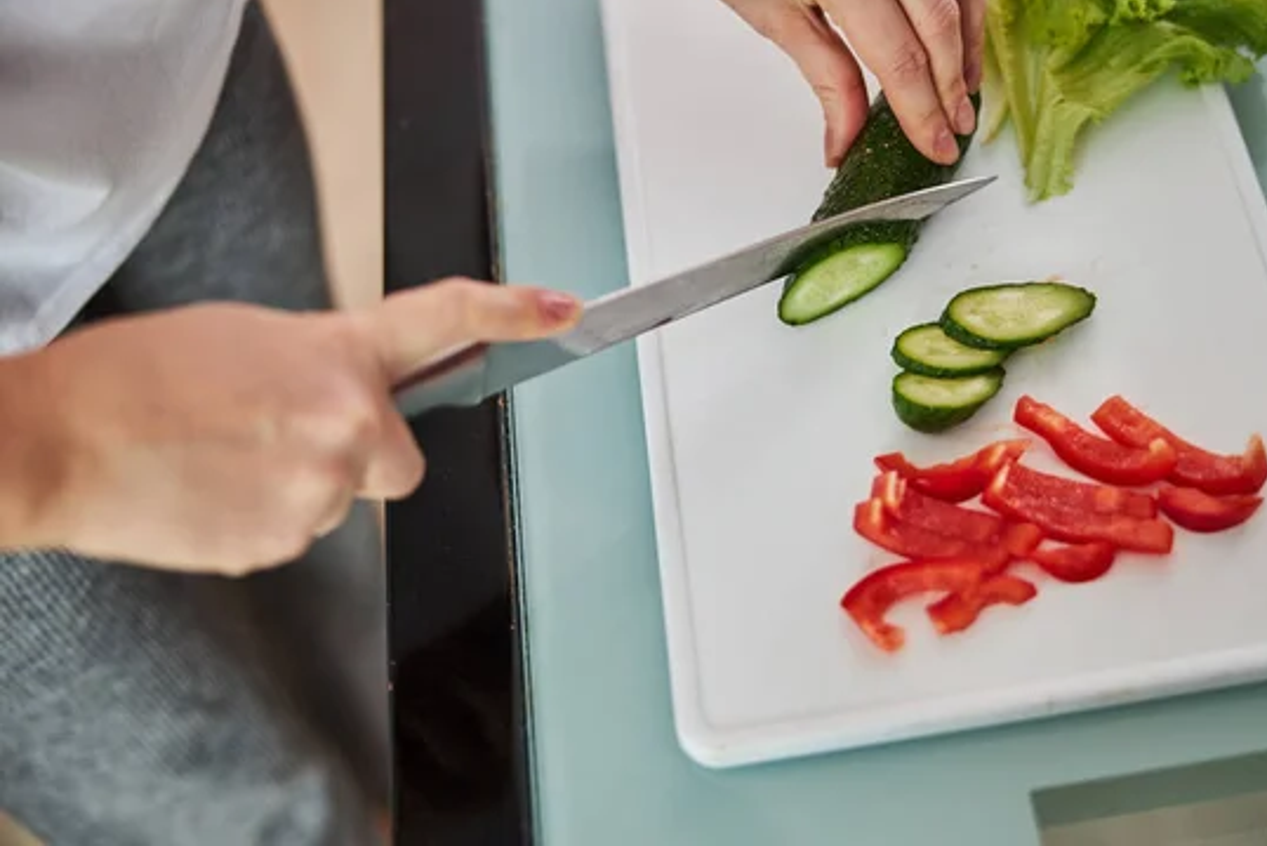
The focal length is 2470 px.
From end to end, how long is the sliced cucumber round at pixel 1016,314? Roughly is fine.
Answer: About 54 millimetres.
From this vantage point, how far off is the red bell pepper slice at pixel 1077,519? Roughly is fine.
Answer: It's 813 millimetres away.
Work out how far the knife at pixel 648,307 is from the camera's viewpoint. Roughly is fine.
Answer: Estimated at 819 millimetres.
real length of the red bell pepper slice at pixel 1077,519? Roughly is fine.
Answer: It's 64 millimetres long.
